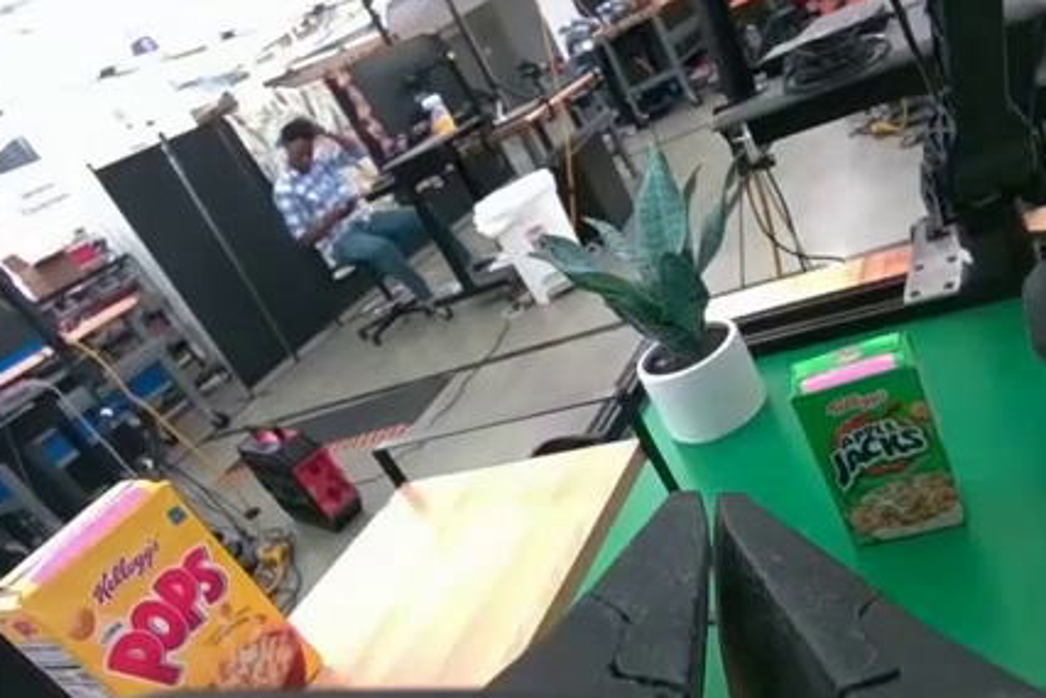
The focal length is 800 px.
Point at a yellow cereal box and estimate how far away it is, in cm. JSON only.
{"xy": [131, 608], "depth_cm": 32.9}
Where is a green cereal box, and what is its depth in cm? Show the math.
Position in the image: (861, 402)
Opposite edges: (820, 463), (934, 424)
Size in the image = sqrt((934 - 820)^2 + (463 - 424)^2) = 120 px
Real size ≈ 6.9 cm
Depth = focal length * real size / size in the image = 800 * 6.9 / 120 = 46.0 cm
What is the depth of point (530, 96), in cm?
544.1
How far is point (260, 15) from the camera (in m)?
5.472
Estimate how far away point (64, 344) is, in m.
2.985
